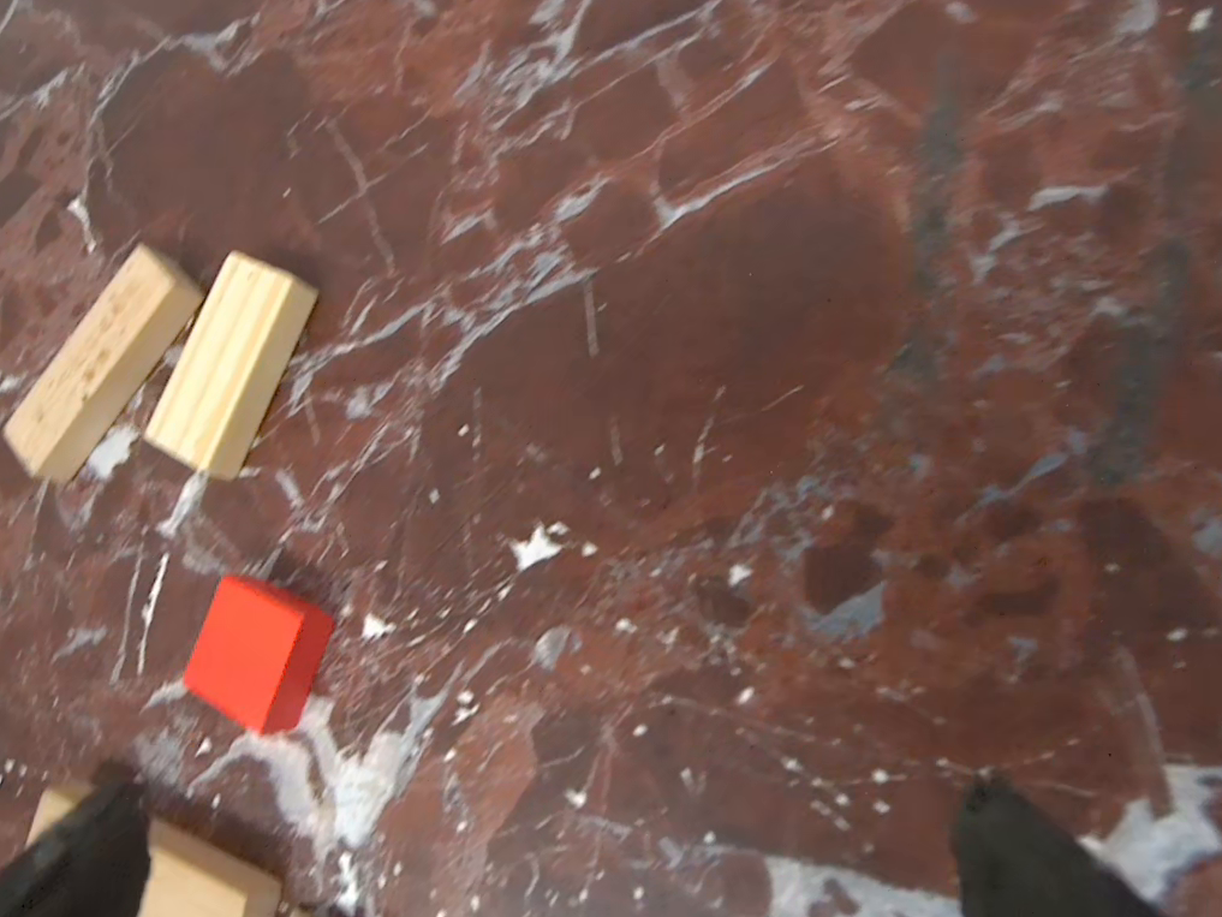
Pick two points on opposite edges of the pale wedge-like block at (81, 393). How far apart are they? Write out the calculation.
Real size ≈ 7.9 cm
Endpoints: (26, 468), (175, 266)
Size in the image = √((175 - 26)² + (468 - 266)²) = 251 px
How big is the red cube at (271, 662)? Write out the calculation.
Real size ≈ 3.4 cm
Endpoints: (199, 633), (313, 679)
Size in the image = √((313 - 199)² + (679 - 633)²) = 123 px
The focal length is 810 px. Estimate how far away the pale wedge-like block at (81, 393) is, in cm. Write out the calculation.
Distance = focal length × real size / size in the image = 810 × 7.9 / 251 = 25.5 cm
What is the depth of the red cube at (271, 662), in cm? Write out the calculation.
Distance = focal length × real size / size in the image = 810 × 3.4 / 123 = 22.4 cm
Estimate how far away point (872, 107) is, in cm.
21.1
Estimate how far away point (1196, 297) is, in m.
0.173
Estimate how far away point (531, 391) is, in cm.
22.4
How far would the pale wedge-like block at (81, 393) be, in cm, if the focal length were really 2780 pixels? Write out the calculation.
Distance = focal length × real size / size in the image = 2780 × 7.9 / 251 = 87.5 cm
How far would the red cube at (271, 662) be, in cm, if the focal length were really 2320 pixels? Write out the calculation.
Distance = focal length × real size / size in the image = 2320 × 3.4 / 123 = 64.1 cm
